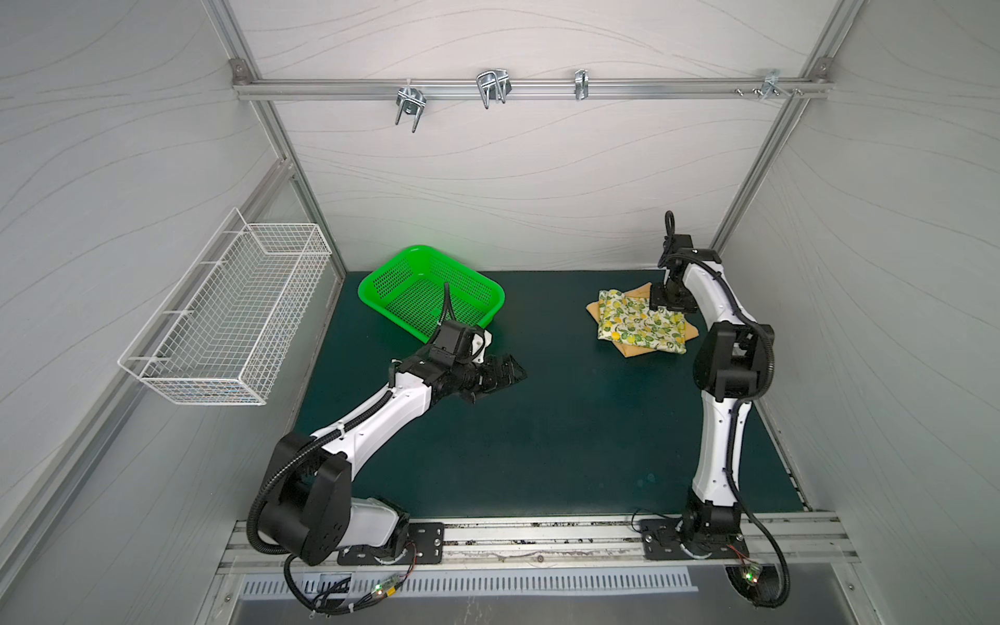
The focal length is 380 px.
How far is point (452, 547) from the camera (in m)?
0.76
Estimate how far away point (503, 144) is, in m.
0.94
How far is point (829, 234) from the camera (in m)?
0.80
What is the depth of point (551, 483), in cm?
83.8
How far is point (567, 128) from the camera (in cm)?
90.8
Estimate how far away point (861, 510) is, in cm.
73.3
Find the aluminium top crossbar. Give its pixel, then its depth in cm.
(749, 85), 81.8 cm
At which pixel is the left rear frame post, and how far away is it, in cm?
(273, 125), 87.5 cm
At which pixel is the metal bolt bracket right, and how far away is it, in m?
(772, 83), 0.785 m
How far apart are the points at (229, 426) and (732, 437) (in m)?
0.93
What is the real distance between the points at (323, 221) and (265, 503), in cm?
85.8
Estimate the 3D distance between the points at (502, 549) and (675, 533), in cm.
34.6
